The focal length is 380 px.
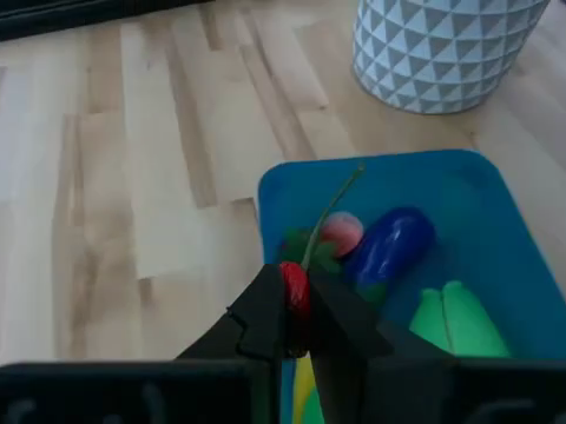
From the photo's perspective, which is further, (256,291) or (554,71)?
(554,71)

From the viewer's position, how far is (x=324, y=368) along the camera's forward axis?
0.076 meters

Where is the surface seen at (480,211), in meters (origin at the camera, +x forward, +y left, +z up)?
(0.222, -0.110, 0.000)

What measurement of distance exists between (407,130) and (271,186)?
15.7cm

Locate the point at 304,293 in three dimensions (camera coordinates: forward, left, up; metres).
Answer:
(0.091, -0.005, -0.019)

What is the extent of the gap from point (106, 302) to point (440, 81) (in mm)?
283

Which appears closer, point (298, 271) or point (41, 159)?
point (298, 271)

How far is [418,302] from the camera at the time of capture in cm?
23.3

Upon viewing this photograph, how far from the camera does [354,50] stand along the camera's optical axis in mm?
344

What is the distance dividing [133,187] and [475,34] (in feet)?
0.861

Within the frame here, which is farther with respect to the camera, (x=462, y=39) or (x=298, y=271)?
(x=462, y=39)

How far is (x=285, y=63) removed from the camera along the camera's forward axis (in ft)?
1.195

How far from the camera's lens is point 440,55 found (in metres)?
0.276

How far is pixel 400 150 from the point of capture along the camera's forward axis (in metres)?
0.304

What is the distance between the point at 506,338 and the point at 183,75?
326 mm

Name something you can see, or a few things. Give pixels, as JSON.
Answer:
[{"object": "thin green stem", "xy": [318, 225]}]

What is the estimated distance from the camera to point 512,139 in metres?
0.310

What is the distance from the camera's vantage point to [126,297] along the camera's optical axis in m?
0.239
